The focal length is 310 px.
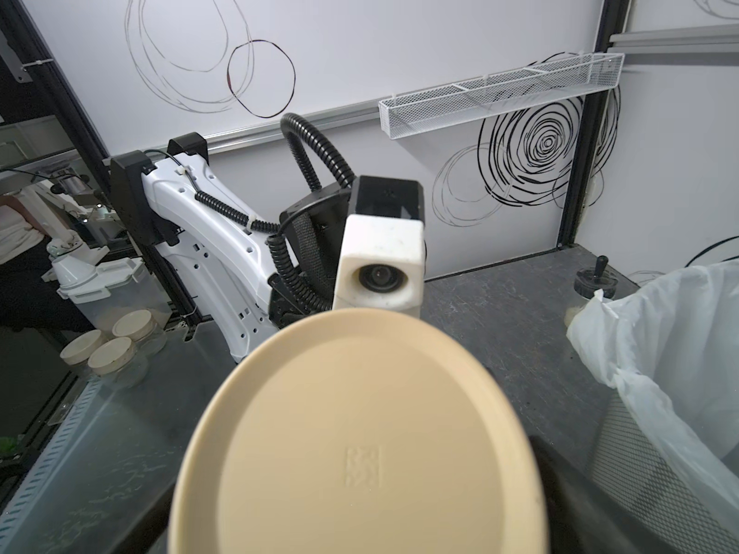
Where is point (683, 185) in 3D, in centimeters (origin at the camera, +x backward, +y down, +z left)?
(-57.1, -15.7, -58.2)

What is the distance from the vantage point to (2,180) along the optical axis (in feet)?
2.16

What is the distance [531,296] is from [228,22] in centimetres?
76.7

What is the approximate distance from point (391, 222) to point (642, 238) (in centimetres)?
80.8

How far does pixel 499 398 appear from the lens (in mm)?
74

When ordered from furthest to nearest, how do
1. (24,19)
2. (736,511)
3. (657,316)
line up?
(24,19) > (657,316) > (736,511)

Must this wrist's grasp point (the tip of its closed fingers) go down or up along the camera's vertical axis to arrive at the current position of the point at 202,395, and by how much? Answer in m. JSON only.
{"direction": "down", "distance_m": 0.171}

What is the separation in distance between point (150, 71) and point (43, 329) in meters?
1.35

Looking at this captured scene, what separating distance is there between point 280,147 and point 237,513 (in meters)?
0.66

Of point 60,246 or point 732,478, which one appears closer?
point 732,478

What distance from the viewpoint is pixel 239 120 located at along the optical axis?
601mm

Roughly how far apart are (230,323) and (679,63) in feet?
2.77

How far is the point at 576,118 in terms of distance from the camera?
0.71m

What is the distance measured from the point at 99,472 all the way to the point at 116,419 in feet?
0.34

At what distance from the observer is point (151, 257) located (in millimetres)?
707

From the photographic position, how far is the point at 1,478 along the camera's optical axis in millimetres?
546

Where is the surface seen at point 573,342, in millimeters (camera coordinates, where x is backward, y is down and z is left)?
(-304, 60, -201)

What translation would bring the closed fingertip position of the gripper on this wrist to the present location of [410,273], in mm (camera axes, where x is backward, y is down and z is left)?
(-14, -52, -14)

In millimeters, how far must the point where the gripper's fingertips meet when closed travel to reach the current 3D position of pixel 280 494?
36

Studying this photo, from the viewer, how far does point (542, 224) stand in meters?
0.84

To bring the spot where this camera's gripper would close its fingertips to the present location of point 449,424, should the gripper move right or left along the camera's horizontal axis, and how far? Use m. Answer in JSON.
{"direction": "right", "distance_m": 0.018}

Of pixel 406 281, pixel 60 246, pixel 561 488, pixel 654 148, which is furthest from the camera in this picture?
pixel 60 246

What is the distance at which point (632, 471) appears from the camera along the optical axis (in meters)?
0.23

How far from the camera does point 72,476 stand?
52.9cm

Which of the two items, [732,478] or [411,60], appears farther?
[411,60]

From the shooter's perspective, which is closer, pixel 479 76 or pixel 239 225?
pixel 239 225

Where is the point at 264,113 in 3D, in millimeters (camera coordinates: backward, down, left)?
(-601, -296, 203)
